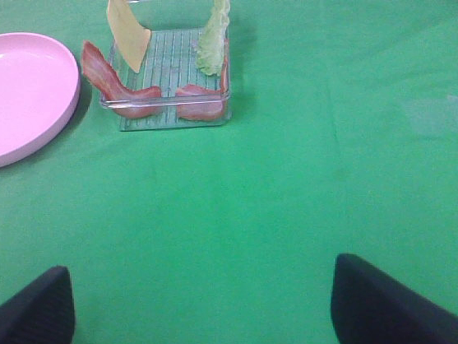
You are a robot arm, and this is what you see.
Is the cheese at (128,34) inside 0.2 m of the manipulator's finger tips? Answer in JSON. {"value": false}
